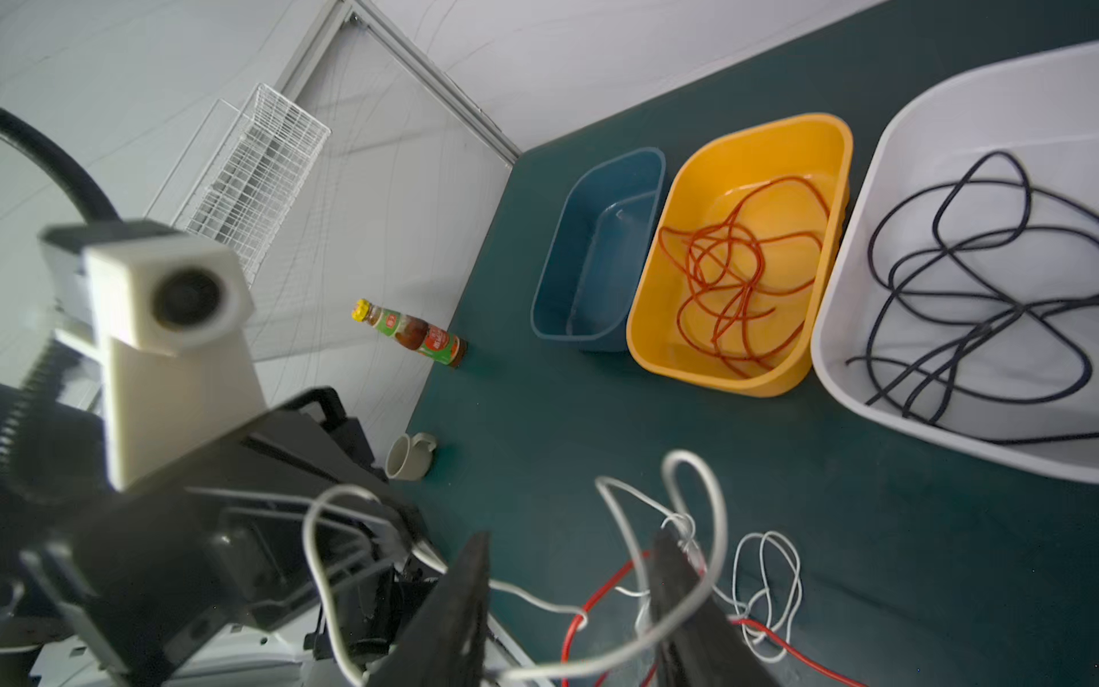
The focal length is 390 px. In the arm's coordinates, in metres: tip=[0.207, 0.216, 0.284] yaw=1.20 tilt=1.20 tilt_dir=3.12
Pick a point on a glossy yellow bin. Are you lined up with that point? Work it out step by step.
Glossy yellow bin: pixel (645, 332)
Where the gripper would land if lowered straight down: (823, 598)
Offset right in the picture ≈ -0.079 m
Offset up in the picture ≈ 0.216 m
Picture right, in the arm's axes = (cos(yaw), sin(yaw)) = (cos(1.20), sin(1.20)) = (0.362, 0.932)
Picture up, in the arm's axes = (-sin(yaw), cos(yaw)) = (-0.932, 0.362)
Move = offset right * picture right + offset up * picture up = -0.079 * (0.362, 0.932) + 0.216 * (-0.932, 0.362) = (-0.230, 0.005) m
Goal = tip + move = (0.207, 0.216) + (-0.230, 0.005) = (-0.023, 0.221) m
Length of the move = sqrt((-0.230)^2 + 0.005^2) = 0.230 m
Lined up (within 0.02 m)? 0.230 >= 0.02, so no
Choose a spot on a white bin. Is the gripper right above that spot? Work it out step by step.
White bin: pixel (833, 356)
Where the gripper would land if lowered straight down: (823, 598)
Offset right in the picture ≈ 0.062 m
Offset up in the picture ≈ 0.133 m
Picture right, in the arm's axes = (cos(yaw), sin(yaw)) = (cos(1.20), sin(1.20)) = (0.362, 0.932)
Picture up, in the arm's axes = (-sin(yaw), cos(yaw)) = (-0.932, 0.362)
Move = offset right * picture right + offset up * picture up = 0.062 * (0.362, 0.932) + 0.133 * (-0.932, 0.362) = (-0.102, 0.106) m
Goal = tip + move = (0.207, 0.216) + (-0.102, 0.106) = (0.105, 0.322) m
Length of the move = sqrt((-0.102)^2 + 0.106^2) = 0.147 m
Lined up (within 0.02 m)? 0.147 >= 0.02, so no
